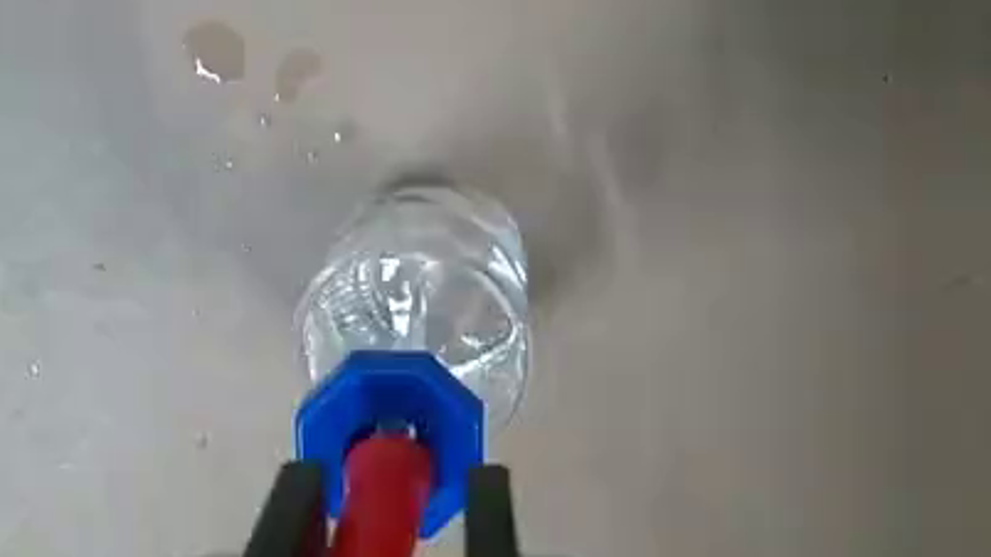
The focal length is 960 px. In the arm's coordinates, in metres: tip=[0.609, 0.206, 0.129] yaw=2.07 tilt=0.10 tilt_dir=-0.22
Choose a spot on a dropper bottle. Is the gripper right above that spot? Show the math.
Dropper bottle: at (410, 296)
Spot straight below the gripper: (399, 510)
Gap right in the image ≈ -0.004 m
Gap up in the image ≈ 0.018 m
Image right, in the arm's axes = (cos(yaw), sin(yaw)) = (cos(2.07), sin(2.07)) = (-0.479, 0.878)
Image up, in the arm's axes = (-sin(yaw), cos(yaw)) = (-0.878, -0.479)
Move = gap right × image right + gap up × image up = -0.004 × (-0.479, 0.878) + 0.018 × (-0.878, -0.479) = (-0.014, -0.012) m
New position = tip + move = (0.609, 0.206) + (-0.014, -0.012) = (0.595, 0.194) m
Distance to move = √((-0.014)² + (-0.012)²) = 0.018 m
Lined up (within 0.02 m)? 0.018 < 0.02, so yes
